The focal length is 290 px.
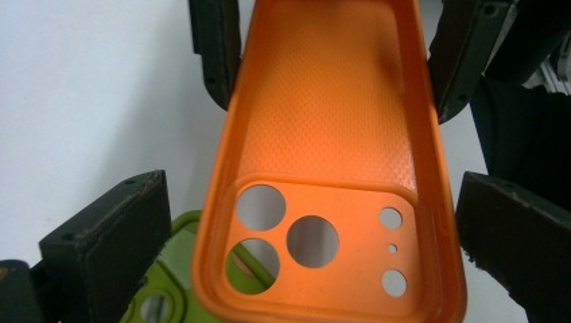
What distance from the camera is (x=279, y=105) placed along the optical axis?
118 millimetres

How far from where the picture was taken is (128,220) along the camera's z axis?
6.6 cm

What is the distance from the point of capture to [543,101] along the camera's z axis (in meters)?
0.311

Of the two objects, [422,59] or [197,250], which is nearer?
[197,250]

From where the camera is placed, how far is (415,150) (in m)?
0.104

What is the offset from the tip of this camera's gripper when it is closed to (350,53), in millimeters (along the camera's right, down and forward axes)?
(20, -56, 17)

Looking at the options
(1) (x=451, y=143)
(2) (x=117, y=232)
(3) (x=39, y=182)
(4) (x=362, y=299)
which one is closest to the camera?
(2) (x=117, y=232)

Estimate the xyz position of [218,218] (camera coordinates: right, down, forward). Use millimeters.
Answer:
(-21, 18, 91)

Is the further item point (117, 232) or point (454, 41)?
point (454, 41)

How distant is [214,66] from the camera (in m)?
0.099

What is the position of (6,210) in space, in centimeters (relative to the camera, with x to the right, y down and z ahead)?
(-15.5, 2.7, 16.1)

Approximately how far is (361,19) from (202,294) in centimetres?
13.3

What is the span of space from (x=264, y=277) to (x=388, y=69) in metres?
0.112

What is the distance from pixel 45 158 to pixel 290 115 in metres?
0.159

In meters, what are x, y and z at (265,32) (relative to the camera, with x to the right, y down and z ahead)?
(-0.009, -0.060, 0.135)

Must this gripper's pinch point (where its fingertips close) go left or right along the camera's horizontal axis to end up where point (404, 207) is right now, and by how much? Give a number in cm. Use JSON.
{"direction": "right", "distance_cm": 2.9}

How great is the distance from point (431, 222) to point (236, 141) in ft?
0.222

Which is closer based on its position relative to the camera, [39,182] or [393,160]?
[393,160]

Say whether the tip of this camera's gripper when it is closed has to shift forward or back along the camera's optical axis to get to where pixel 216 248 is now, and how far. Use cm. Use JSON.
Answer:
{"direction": "back", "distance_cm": 2.6}

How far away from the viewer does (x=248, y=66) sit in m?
0.119

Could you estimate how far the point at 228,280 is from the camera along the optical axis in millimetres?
87

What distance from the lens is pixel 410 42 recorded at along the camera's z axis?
0.124m

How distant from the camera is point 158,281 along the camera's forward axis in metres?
0.137

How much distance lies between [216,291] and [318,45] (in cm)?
10.9

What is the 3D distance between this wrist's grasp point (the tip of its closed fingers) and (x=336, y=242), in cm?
6.4

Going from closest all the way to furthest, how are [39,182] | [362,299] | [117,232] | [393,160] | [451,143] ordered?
1. [117,232]
2. [362,299]
3. [393,160]
4. [39,182]
5. [451,143]

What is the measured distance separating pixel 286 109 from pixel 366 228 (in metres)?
0.055
